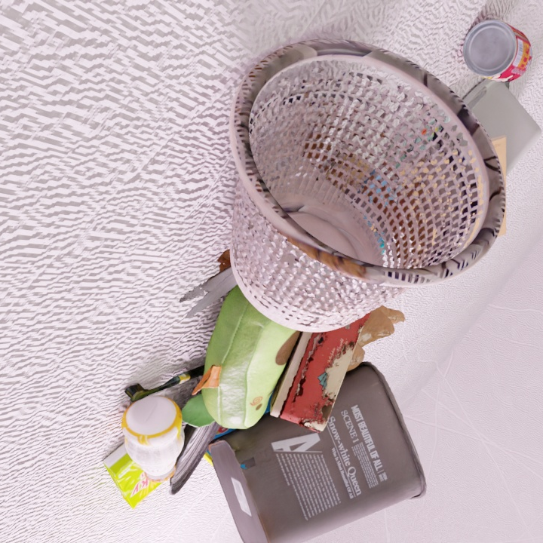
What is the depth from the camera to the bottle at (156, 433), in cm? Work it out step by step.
Opposite edges: (152, 395), (153, 480)
Actual span across the line of sight ≈ 9.4 cm
Apparent span = √((153 - 152)² + (480 - 395)²) = 85 px
Focal length ≈ 690 px
Depth = focal length · actual span / apparent span = 690 · 9.4 / 85 = 76.3 cm
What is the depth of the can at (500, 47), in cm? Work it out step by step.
Opposite edges: (462, 50), (531, 50)
Actual span across the line of sight ≈ 8.4 cm
Apparent span = 531 - 462 = 69 px
Depth = focal length · actual span / apparent span = 690 · 8.4 / 69 = 84.0 cm
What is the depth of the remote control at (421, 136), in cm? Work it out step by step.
Opposite edges: (387, 145), (449, 145)
Actual span across the line of sight ≈ 8.0 cm
Apparent span = 449 - 387 = 62 px
Depth = focal length · actual span / apparent span = 690 · 8.0 / 62 = 89.0 cm
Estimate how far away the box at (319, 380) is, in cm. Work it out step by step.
Opposite edges: (366, 315), (319, 431)
Actual span across the line of sight ≈ 14.8 cm
Apparent span = √((366 - 319)² + (431 - 315)²) = 125 px
Depth = focal length · actual span / apparent span = 690 · 14.8 / 125 = 81.7 cm
